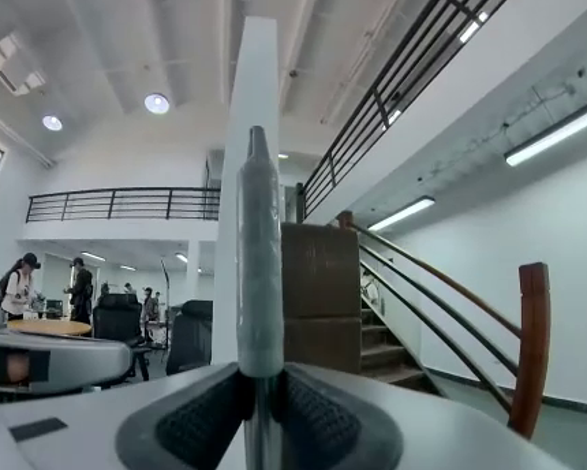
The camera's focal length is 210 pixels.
**Question:** Range to pixel (331,364)? (in cm)
**Answer:** approx. 31 centimetres

**Question:** Range to pixel (122,209)? (in cm)
**Answer:** approx. 397 centimetres

**Question:** Range to pixel (301,241)? (in cm)
**Answer:** approx. 35 centimetres

**Question:** Range to pixel (423,111)? (in cm)
**Answer:** approx. 158 centimetres

